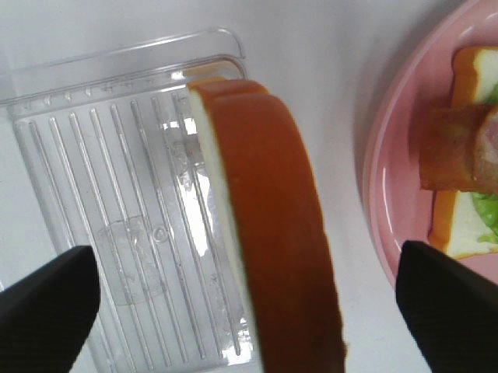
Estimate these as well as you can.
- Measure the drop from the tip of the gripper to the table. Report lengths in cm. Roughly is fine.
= 10
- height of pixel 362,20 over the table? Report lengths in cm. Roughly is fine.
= 0
